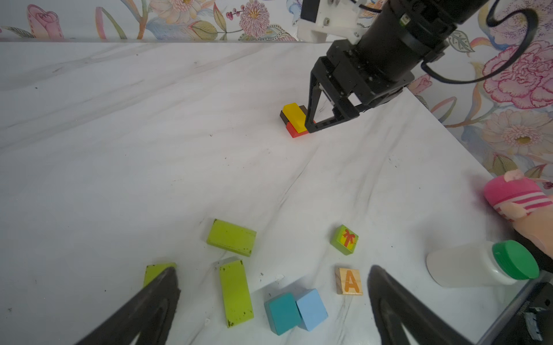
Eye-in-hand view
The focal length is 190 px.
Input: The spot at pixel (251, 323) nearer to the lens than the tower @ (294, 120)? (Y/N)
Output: Y.
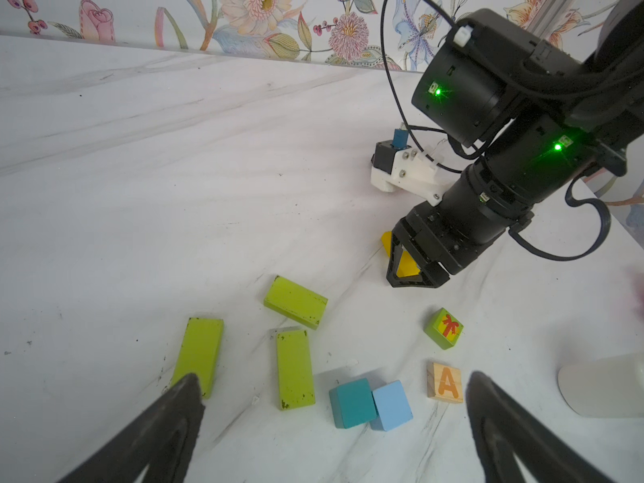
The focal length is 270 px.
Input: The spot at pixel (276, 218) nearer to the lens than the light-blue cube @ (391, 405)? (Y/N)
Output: N.
